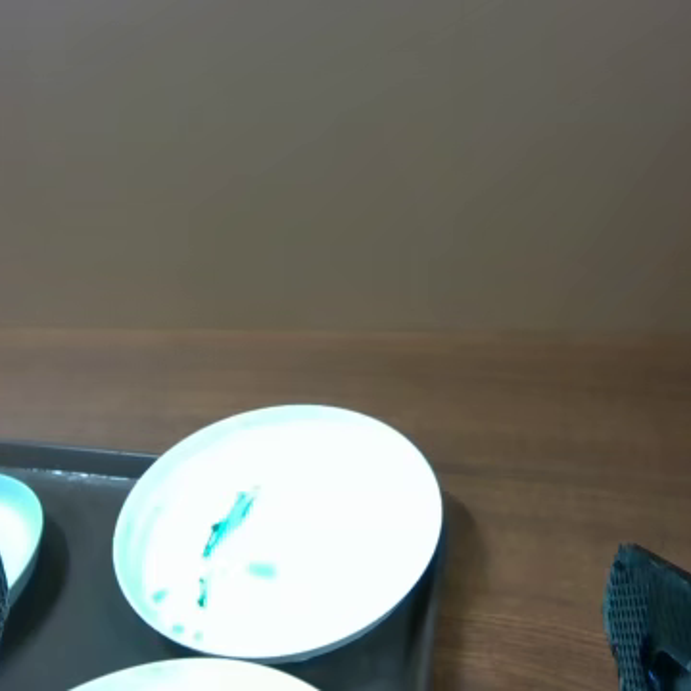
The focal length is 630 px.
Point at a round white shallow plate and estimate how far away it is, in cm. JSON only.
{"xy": [279, 526], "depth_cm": 36.4}
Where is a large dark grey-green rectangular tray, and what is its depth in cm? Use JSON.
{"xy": [77, 636], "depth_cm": 32.1}
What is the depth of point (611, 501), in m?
0.374
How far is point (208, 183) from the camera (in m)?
0.616
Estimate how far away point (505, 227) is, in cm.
56.4
